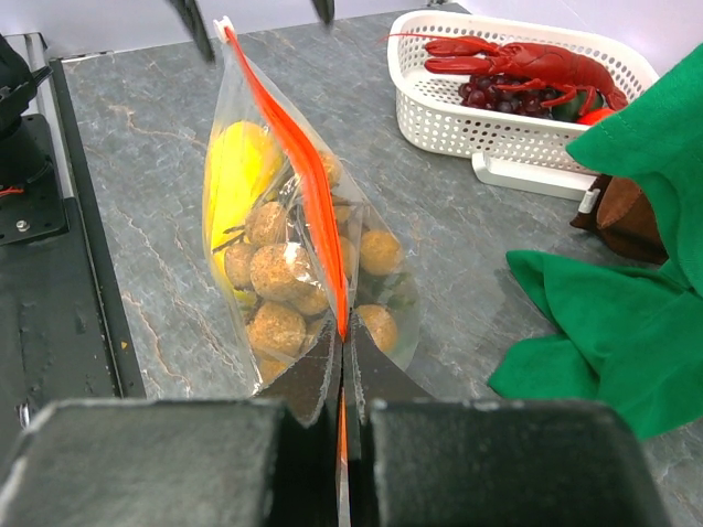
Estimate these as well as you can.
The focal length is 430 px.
Q: How distant is the spot at (465, 21) from the spot at (471, 96)? Use cm. Just the number.
A: 13.5
Q: If I'm looking through this camera, how far away is the spot at (270, 68)? Use cm. Just the number.
A: 64.0
Q: Is the distance from the camera to the spot at (310, 57) greater than the distance to the spot at (618, 190)?
A: Yes
Q: The spot at (618, 190) and the spot at (72, 378): distance? Use cm. Just the number.
A: 51.6
Q: Give the depth of the spot at (72, 378) relative to the camera. Use cm. Just the number.
A: 34.7
Q: depth from camera for the spot at (478, 472)
Use cm. Just the number.
A: 3.1
Q: Quick one: depth of the spot at (465, 21)? Use cm. Just the number.
A: 60.9
Q: What's the depth to the spot at (471, 96)? Use cm. Just the number.
A: 56.2
